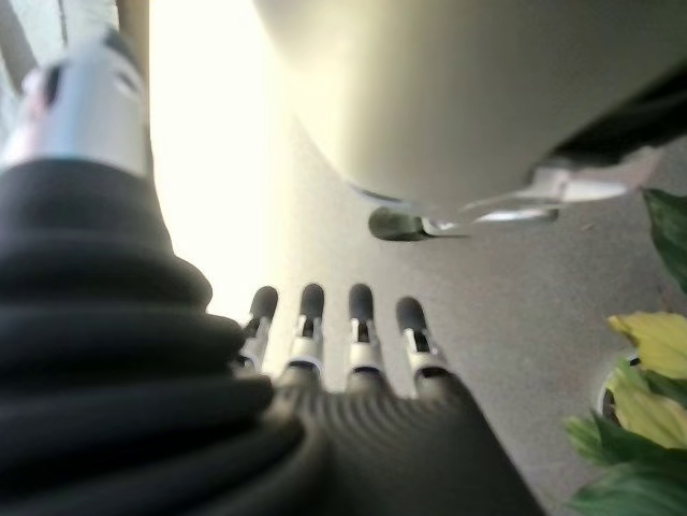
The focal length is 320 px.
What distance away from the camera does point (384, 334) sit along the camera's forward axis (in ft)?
1.92

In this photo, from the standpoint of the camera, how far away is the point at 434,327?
1.843ft

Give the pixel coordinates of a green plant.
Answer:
(643, 376)

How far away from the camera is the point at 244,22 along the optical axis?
60.8 cm

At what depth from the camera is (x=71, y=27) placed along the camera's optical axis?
0.40 m

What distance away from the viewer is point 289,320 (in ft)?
2.07

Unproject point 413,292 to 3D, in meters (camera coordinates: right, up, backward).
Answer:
(0.173, -0.059, -0.567)

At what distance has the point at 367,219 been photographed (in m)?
0.58

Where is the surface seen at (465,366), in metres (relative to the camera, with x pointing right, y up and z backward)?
(0.259, -0.185, -0.555)

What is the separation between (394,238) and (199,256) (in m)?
0.40

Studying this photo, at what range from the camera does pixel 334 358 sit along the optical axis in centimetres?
61.3

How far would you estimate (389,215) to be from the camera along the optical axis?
0.56 metres
